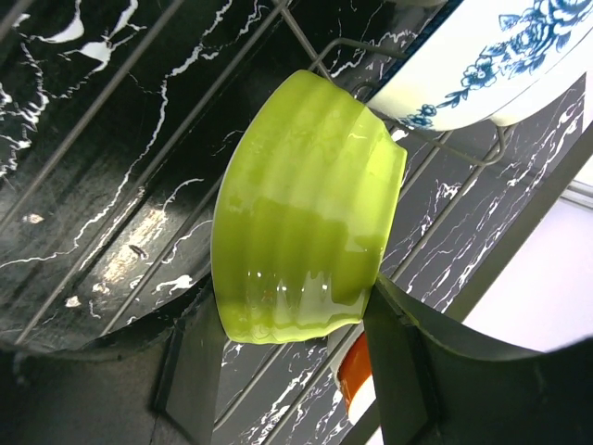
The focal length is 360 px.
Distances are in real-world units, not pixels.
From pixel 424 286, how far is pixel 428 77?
0.326 meters

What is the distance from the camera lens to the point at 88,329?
0.191m

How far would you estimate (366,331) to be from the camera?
134 mm

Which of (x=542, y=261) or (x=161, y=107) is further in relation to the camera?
(x=542, y=261)

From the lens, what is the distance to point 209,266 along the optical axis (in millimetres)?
220

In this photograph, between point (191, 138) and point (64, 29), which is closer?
point (64, 29)

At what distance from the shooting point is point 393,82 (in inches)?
5.48

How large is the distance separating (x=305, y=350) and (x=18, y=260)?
23.5 centimetres

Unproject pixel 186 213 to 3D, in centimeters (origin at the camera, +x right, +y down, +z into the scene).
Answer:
(-6.1, -0.7, 19.4)

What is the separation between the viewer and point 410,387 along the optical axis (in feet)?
0.268

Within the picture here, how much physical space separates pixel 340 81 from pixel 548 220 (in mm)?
574

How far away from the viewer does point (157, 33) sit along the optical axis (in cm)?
14.8

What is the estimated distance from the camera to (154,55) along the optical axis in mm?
151

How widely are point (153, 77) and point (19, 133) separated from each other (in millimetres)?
55

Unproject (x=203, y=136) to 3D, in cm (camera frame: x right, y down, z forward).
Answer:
(-4.8, -4.5, 18.0)

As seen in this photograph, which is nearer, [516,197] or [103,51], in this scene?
[103,51]

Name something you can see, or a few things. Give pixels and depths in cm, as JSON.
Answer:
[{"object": "lime green bowl", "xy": [306, 212], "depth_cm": 10.3}, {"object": "orange bowl", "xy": [357, 375], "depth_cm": 27.3}]

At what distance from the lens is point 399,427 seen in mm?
91
